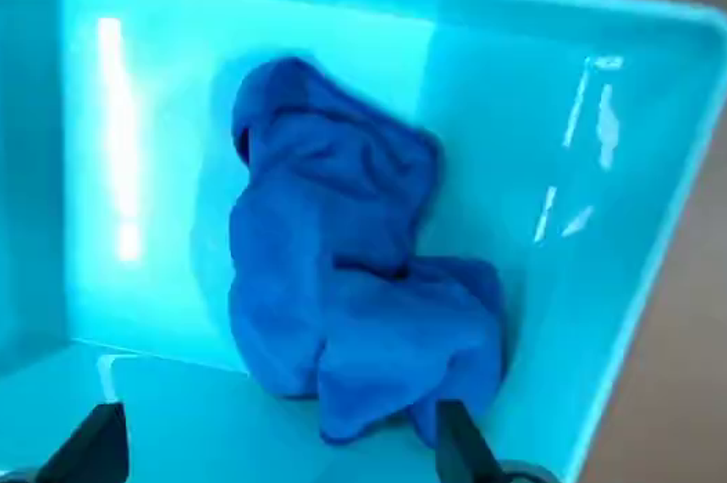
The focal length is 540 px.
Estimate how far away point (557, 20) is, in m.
0.194
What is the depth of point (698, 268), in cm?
28.5
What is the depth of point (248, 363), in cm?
28.5
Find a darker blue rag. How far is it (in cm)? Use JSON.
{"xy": [366, 326], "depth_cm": 23.8}
